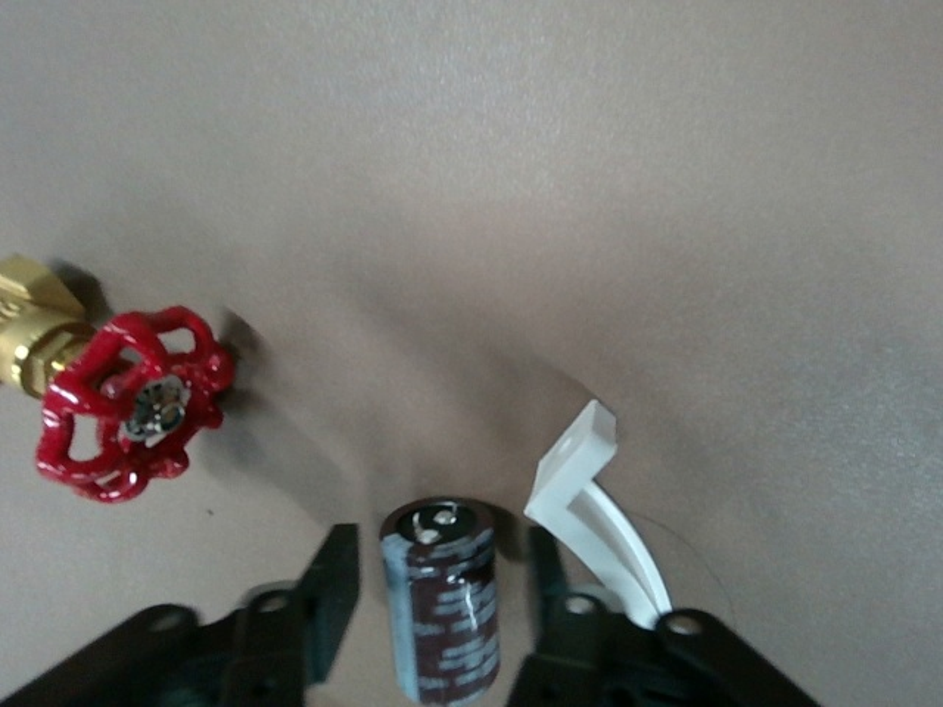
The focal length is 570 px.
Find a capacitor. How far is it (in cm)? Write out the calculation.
Position in the image: (436, 541)
Edges: (389, 604), (495, 599)
Apparent span = √((495 − 389)² + (604 − 599)²) = 106 px
Physical span ≈ 2.7 cm
Distance = focal length × physical span ÷ apparent span = 570 × 2.7 ÷ 106 = 14.5 cm
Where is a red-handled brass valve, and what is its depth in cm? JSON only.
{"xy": [149, 396], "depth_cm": 13.5}
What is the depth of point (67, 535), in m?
0.193
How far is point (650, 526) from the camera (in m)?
0.154
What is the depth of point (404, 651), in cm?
14.4
